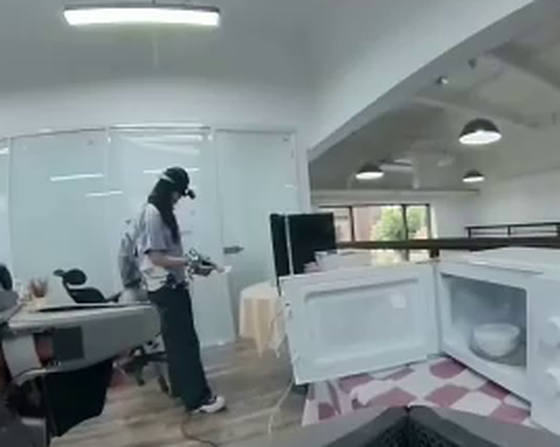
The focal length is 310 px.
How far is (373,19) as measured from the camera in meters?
2.337

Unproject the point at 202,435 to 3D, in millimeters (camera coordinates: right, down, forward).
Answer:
(-546, 1231, 1770)

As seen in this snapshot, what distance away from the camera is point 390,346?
2.157 ft

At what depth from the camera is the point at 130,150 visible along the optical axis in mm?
3446

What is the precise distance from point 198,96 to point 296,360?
3.462 m

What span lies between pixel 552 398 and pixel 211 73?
3971 mm

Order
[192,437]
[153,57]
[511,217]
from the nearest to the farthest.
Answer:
1. [192,437]
2. [153,57]
3. [511,217]

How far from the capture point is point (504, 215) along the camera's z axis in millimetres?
4958

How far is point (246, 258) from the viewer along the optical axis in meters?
3.646

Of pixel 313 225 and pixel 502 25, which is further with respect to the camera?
pixel 313 225

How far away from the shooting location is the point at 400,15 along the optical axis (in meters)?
1.982

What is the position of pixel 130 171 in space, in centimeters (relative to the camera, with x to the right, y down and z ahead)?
(-157.6, -53.4, 344.4)

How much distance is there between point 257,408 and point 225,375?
0.721 metres

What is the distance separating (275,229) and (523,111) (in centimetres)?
542.7

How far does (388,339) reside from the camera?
660 millimetres

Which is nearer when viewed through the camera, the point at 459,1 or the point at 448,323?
the point at 448,323

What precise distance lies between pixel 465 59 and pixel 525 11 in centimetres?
54.9

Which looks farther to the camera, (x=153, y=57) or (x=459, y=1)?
(x=153, y=57)

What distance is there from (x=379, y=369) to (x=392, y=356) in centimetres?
4.1

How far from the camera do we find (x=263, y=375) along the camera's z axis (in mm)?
2489

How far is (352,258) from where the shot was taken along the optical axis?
1.799 metres

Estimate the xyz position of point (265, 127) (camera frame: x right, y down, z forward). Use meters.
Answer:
(-0.195, -1.074, 3.669)

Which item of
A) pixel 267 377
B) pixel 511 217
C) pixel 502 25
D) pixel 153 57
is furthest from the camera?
pixel 511 217
